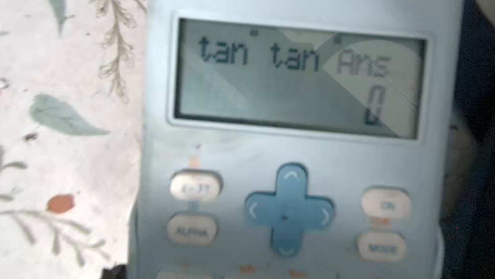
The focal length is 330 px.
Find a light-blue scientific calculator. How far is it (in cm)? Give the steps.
Position in the image: (284, 271)
Endpoints: (141, 169), (441, 192)
Span in the image = √((441 - 141)² + (192 - 169)²) = 301 px
Physical span ≈ 7.2 cm
Depth = focal length × physical span / span in the image = 330 × 7.2 / 301 = 7.9 cm
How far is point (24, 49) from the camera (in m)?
0.13
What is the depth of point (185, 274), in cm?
7.8
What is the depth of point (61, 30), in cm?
12.9
